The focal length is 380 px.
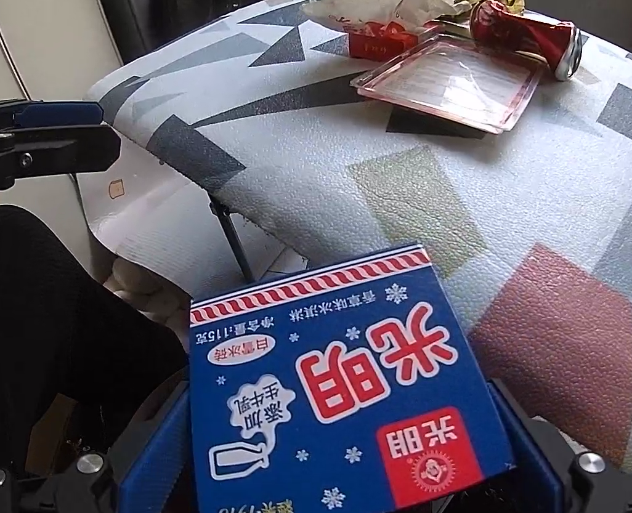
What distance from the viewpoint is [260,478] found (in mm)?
81

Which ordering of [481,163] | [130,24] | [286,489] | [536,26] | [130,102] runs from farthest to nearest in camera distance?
1. [130,24]
2. [130,102]
3. [536,26]
4. [481,163]
5. [286,489]

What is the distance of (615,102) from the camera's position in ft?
0.79

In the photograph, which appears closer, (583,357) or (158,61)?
(583,357)

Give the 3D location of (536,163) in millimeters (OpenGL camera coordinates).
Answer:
(126, 56, -189)

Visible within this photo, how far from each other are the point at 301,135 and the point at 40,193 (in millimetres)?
645

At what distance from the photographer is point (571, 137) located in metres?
0.20

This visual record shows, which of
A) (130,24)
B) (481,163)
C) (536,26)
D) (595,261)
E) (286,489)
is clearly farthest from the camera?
(130,24)

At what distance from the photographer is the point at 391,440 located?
83 mm

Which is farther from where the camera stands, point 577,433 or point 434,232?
point 434,232

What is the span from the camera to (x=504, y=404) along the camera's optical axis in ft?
0.29

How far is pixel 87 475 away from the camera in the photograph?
6.2 cm

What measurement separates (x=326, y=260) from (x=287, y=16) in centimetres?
41.8

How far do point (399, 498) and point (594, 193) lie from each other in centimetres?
19.1

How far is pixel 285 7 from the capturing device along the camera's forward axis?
0.48 m

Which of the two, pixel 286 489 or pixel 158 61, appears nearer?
pixel 286 489

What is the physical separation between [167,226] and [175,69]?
434 mm

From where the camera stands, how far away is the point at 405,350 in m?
0.10

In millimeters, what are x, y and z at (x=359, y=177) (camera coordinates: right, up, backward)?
(22, 41, -194)

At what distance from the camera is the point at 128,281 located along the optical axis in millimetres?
720

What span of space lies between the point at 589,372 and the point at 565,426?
2.3cm

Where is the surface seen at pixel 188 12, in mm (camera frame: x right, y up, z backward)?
(-367, 690, -861)

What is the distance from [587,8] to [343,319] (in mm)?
1352
